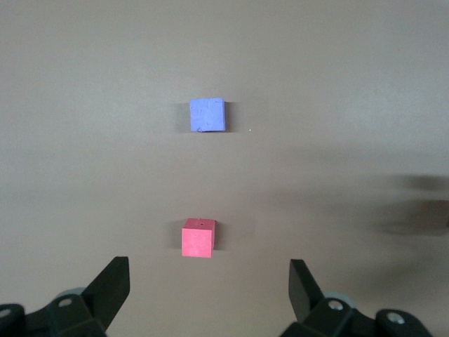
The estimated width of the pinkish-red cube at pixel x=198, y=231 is 0.066 m.
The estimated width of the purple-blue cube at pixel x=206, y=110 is 0.061 m.
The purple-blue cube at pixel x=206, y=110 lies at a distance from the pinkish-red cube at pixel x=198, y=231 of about 0.234 m.
